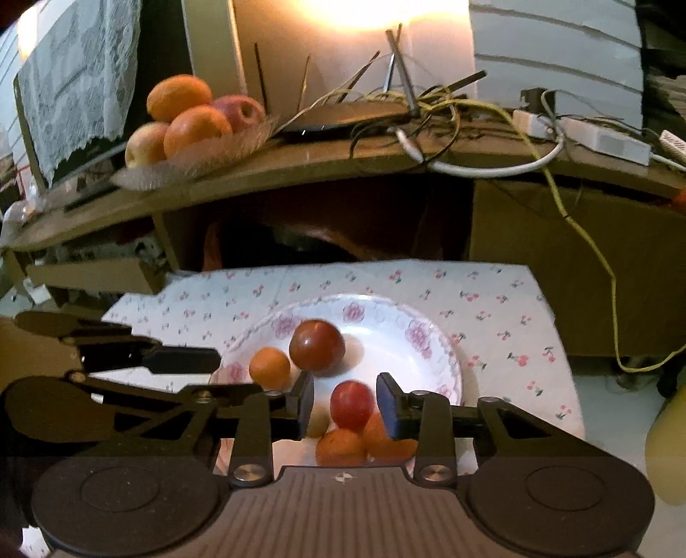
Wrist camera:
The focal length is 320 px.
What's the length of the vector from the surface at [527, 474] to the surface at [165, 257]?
around 19.9 inches

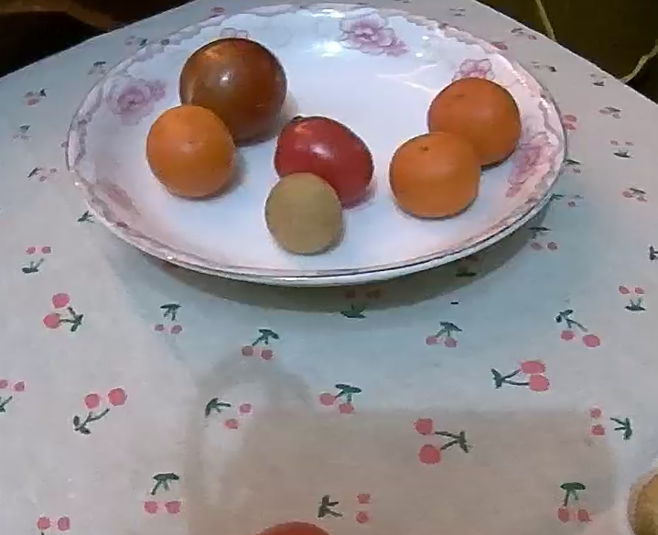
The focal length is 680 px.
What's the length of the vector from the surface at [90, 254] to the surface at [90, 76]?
around 5.5 inches

